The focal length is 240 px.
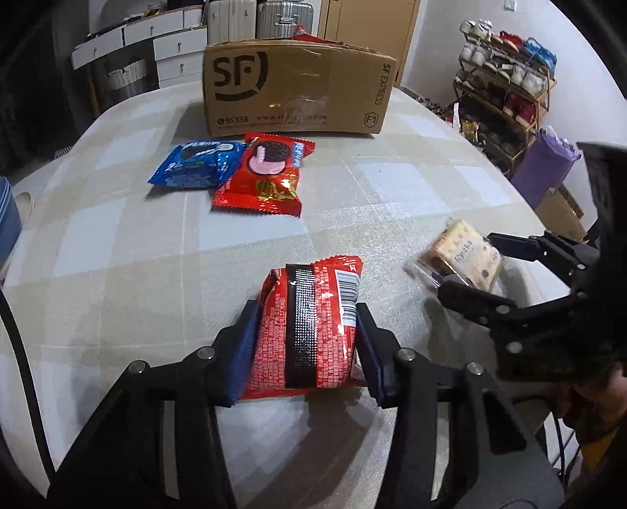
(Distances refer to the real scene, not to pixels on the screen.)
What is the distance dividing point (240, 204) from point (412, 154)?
0.241 m

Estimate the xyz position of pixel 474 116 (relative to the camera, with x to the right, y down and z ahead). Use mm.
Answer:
(1333, -1043, 1363)

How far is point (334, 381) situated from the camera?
0.088 metres

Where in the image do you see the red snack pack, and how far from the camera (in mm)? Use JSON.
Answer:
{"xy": [314, 325], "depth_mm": 100}

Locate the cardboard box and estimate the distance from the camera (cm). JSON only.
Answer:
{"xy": [298, 90], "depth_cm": 22.0}

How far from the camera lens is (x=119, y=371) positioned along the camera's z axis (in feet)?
0.337

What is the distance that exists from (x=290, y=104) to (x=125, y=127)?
1.013ft

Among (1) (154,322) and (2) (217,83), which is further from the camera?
(2) (217,83)

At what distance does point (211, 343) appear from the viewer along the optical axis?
0.128 m

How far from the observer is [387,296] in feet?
0.521

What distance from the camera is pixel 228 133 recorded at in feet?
0.805

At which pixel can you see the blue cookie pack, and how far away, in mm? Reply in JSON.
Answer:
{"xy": [196, 165], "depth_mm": 183}

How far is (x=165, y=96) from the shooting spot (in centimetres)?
38.2

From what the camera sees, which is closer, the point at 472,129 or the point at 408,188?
the point at 408,188

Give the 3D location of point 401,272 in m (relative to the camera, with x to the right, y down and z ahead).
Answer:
(0.071, 0.019, 0.172)

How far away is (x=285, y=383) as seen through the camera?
0.283 feet

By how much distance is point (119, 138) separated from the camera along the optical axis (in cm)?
27.0

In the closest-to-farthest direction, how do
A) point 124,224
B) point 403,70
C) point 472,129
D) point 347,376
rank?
point 347,376 → point 124,224 → point 472,129 → point 403,70

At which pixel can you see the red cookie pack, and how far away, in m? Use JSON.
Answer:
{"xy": [263, 176], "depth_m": 0.183}

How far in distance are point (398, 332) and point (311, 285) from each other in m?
0.075

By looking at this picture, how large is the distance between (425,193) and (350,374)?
0.217m

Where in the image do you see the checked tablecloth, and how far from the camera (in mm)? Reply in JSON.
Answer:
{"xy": [392, 188], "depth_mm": 234}
